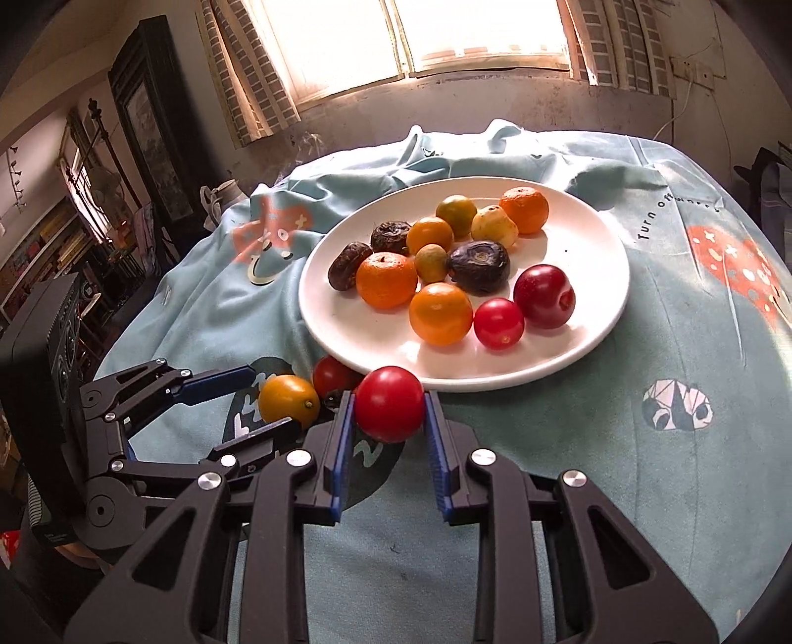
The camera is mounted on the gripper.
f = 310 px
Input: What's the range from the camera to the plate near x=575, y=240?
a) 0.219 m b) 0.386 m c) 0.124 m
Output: a
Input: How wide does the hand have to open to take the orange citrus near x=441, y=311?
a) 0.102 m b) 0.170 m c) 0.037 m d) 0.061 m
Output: c
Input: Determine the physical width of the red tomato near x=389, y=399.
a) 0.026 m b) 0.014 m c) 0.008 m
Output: a
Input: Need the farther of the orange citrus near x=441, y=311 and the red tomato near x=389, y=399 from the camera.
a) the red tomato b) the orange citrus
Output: b
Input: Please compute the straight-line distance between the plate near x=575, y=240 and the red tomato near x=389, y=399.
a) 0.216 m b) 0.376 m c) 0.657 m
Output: a
